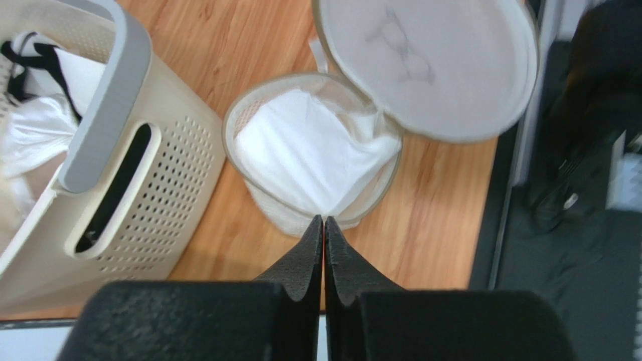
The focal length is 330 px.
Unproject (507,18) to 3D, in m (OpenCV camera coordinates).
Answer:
(0.086, -0.078, 0.152)

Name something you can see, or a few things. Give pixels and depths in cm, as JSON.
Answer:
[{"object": "white bra", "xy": [316, 154], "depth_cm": 29.2}]

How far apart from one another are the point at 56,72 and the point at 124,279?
0.879 feet

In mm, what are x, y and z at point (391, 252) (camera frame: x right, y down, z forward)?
(70, 73, 347)

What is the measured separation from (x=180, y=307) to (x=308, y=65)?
1.404ft

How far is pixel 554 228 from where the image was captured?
0.32m

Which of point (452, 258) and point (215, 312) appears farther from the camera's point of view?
point (452, 258)

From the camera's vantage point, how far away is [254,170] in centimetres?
31.8

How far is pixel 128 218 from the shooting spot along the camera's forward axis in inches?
11.01

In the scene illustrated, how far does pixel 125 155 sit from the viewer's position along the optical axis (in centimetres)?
25.5

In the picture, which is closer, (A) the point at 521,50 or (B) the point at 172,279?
(A) the point at 521,50

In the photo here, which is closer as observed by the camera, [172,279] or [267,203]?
[267,203]

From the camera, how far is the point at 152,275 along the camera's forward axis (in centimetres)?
35.1

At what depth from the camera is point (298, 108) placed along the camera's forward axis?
303 millimetres

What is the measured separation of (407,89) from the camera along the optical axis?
23.1cm

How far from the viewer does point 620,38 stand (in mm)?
218

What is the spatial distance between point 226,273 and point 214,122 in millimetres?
174

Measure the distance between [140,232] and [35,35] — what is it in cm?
30.4
